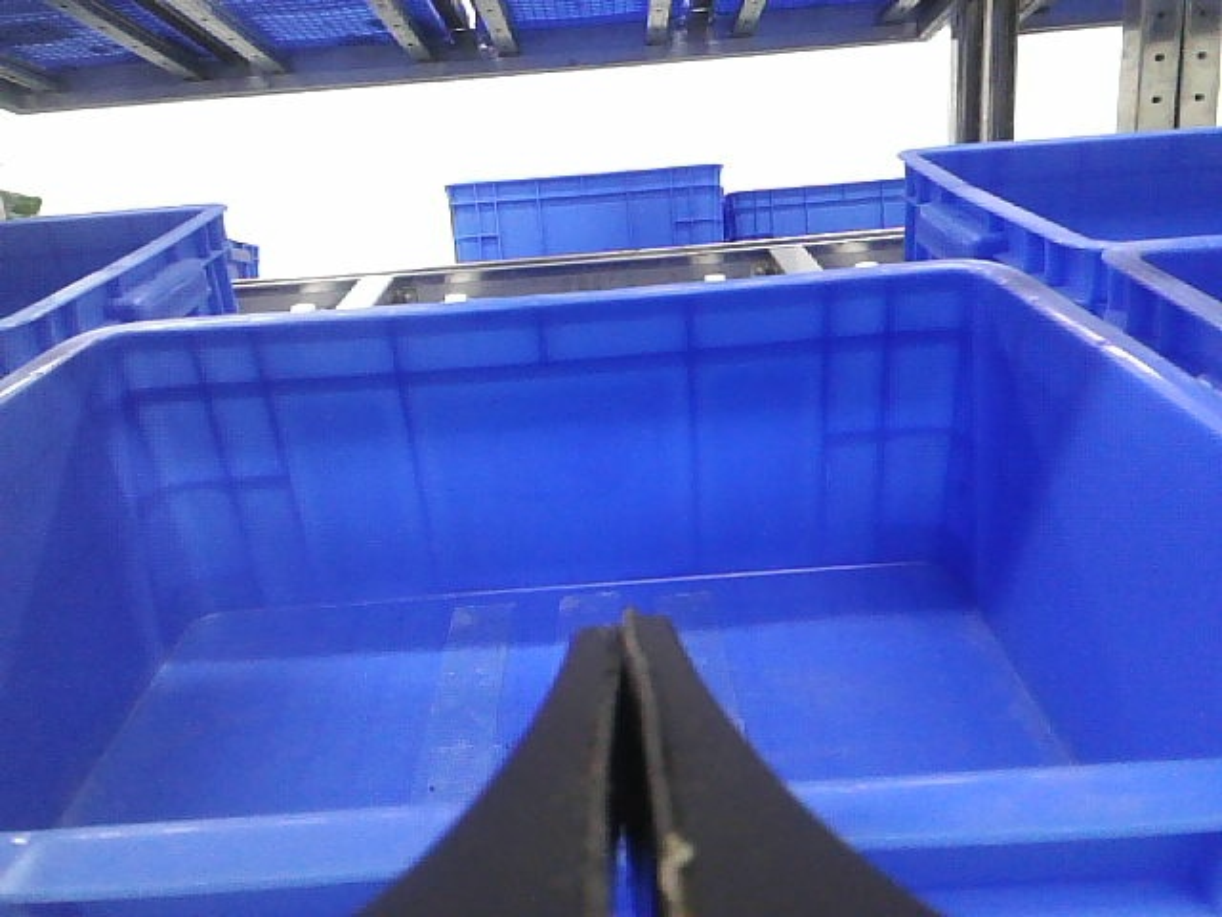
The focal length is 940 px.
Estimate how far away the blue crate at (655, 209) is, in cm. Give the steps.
Real span ~ 42.3 cm
Edges: (453, 224), (722, 202)
Span in pixels = sqrt((722 - 453)**2 + (224 - 202)**2) = 270 px
Distance = focal length * real span / span in pixels = 940 * 42.3 / 270 = 147.3 cm
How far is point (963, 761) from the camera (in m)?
0.377
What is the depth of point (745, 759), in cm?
8.1
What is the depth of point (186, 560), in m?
0.483
